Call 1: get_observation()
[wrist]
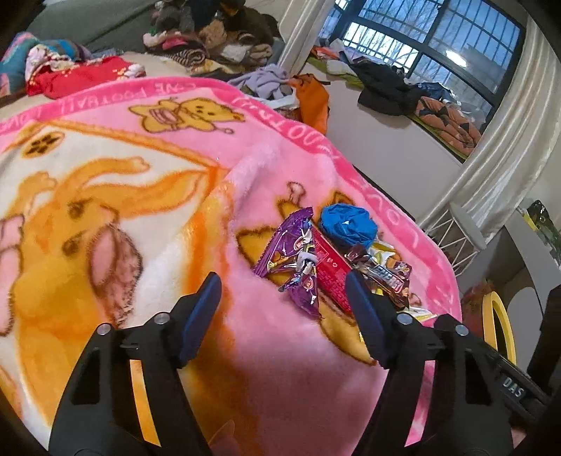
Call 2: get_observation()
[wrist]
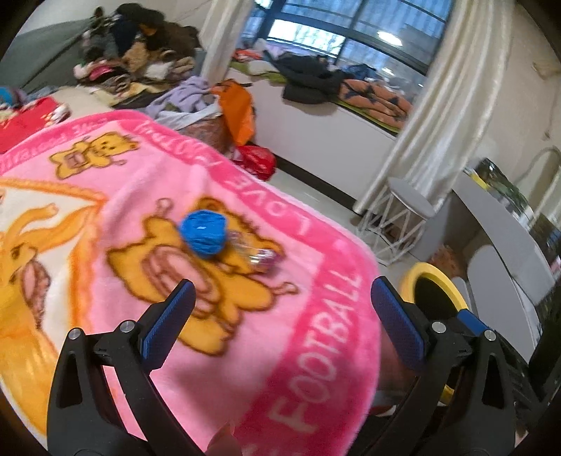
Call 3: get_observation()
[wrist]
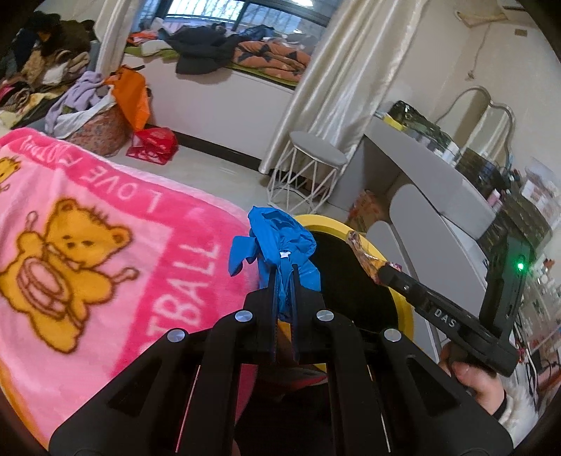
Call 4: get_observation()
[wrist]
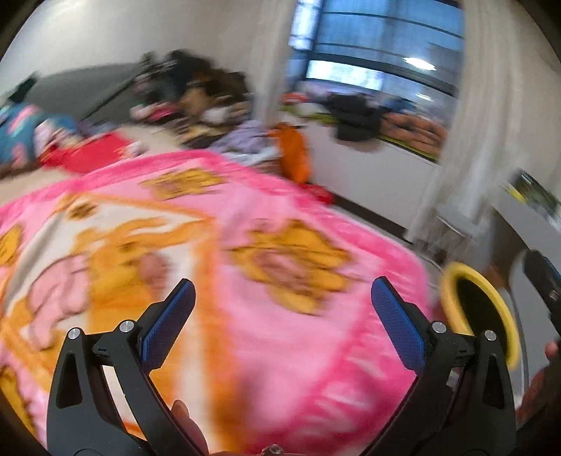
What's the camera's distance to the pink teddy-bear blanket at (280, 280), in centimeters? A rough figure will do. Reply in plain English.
The depth is 30 centimetres.

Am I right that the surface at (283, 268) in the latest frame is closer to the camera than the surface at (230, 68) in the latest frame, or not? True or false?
true

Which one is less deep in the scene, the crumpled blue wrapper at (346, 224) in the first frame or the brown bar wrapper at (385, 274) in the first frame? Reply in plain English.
I'd say the brown bar wrapper.

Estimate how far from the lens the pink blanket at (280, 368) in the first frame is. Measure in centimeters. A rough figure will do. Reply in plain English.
I'd say 11 centimetres.

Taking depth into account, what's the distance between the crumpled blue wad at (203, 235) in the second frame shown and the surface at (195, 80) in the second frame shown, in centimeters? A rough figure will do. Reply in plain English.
Somewhere around 139 centimetres.

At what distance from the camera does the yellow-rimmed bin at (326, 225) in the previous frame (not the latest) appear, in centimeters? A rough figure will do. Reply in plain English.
It's about 36 centimetres away.

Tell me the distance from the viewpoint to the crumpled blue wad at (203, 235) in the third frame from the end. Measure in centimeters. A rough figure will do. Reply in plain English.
About 23 centimetres.

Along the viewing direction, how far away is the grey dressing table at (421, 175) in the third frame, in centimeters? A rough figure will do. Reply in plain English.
Depth: 65 centimetres.

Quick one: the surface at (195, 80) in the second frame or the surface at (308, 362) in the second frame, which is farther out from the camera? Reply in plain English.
The surface at (195, 80) in the second frame.

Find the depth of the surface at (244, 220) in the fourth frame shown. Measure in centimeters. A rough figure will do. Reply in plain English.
Around 40 centimetres.

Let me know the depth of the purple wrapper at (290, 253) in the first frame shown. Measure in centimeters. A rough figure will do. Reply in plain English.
The purple wrapper at (290, 253) in the first frame shown sits about 16 centimetres away.

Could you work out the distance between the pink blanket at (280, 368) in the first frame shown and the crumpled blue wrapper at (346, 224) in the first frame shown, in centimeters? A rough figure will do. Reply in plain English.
That's roughly 15 centimetres.

